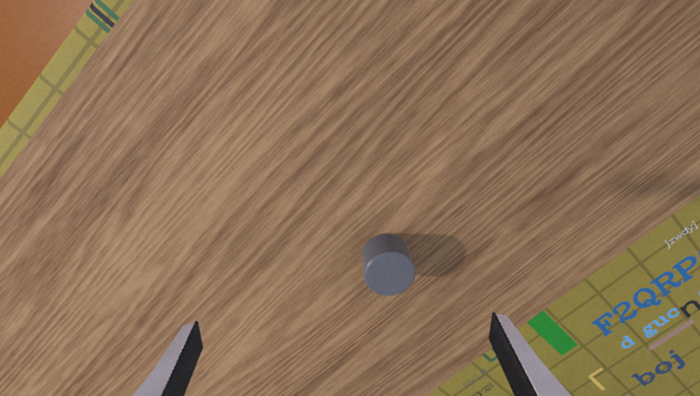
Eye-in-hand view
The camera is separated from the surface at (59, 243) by 224 mm.
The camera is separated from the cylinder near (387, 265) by 214 mm.
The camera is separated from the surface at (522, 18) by 191 mm.
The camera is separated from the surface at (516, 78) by 201 mm.
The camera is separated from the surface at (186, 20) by 185 mm.
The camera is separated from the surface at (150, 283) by 236 mm.
